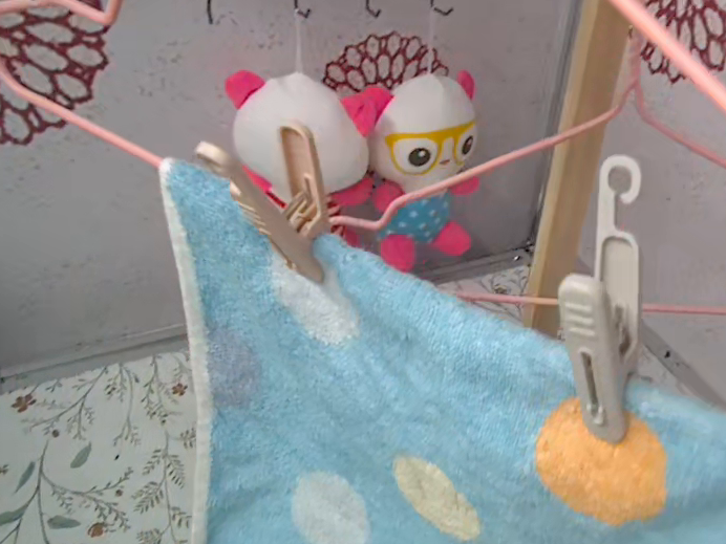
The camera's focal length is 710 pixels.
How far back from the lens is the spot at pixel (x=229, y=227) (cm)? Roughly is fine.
28
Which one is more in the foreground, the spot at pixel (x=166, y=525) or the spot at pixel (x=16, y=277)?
spot at pixel (x=166, y=525)
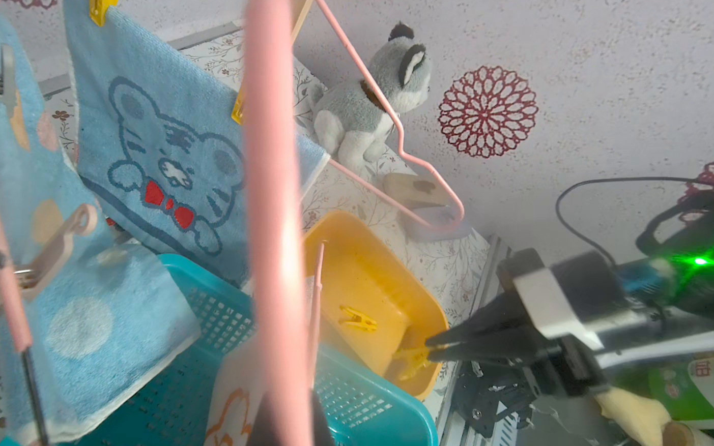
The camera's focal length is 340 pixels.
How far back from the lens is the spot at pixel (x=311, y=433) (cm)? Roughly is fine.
7
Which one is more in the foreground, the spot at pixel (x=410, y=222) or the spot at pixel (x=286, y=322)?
spot at pixel (x=286, y=322)
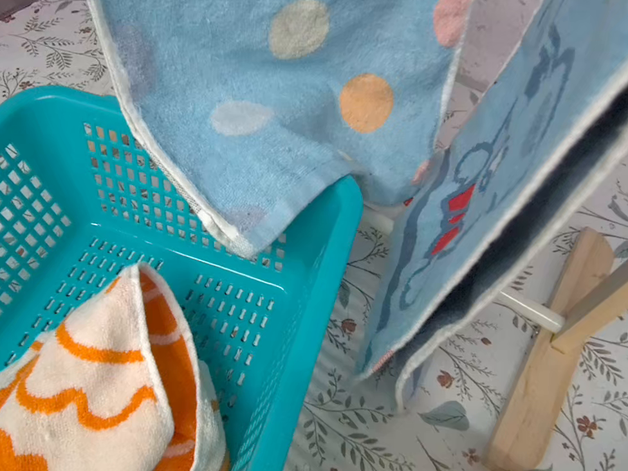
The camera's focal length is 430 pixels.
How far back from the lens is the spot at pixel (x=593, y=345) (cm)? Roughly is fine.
35
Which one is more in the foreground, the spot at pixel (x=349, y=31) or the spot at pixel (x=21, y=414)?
spot at pixel (x=21, y=414)
